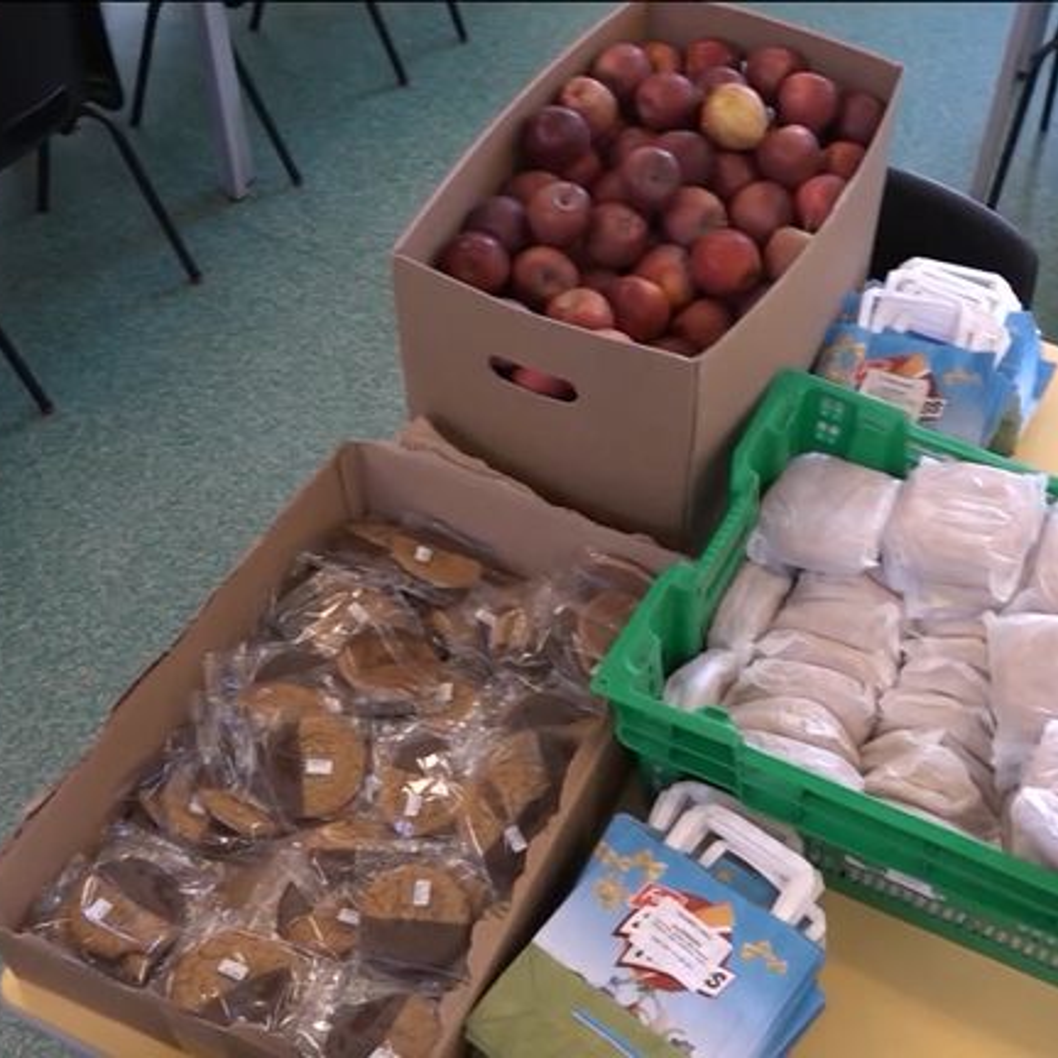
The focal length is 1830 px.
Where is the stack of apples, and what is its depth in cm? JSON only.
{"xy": [669, 189], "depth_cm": 180.1}
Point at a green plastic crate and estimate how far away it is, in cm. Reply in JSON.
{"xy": [985, 873], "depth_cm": 141.7}
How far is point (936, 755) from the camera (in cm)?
149.7
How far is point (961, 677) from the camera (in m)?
1.57
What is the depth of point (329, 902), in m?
1.48
